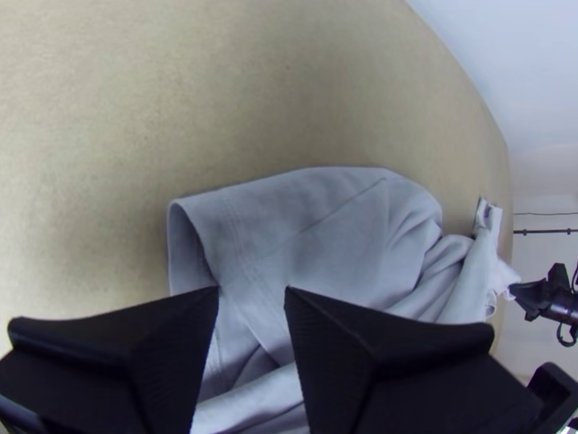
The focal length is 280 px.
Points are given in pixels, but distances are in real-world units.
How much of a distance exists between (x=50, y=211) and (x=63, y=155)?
0.078 ft

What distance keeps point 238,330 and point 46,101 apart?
139 mm

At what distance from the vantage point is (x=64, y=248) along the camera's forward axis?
83mm

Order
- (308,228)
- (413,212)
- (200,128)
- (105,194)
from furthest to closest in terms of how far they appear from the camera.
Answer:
(413,212)
(308,228)
(200,128)
(105,194)

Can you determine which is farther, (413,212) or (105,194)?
(413,212)

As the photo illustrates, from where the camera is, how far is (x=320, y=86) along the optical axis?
0.544 feet

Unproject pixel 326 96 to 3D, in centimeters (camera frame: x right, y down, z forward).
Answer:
(2.6, -7.8, 16.8)

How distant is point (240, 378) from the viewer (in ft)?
0.394

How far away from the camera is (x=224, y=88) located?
127mm

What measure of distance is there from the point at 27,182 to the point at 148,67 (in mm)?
76

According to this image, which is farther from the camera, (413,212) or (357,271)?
(413,212)

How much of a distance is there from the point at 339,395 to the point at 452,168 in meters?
0.322

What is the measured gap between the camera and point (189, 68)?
116 millimetres

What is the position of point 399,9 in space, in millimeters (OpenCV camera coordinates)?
(158, -272, 270)

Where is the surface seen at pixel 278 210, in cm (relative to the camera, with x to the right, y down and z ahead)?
(-0.5, -0.3, 13.7)

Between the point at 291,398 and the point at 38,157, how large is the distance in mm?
156

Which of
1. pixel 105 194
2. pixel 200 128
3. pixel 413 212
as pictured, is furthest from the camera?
pixel 413 212

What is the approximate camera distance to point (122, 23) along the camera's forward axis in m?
0.093

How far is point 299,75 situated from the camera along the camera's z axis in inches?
6.14

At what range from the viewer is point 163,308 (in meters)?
0.065

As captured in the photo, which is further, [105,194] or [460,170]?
[460,170]

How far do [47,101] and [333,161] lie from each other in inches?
6.23

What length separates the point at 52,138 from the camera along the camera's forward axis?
79 millimetres
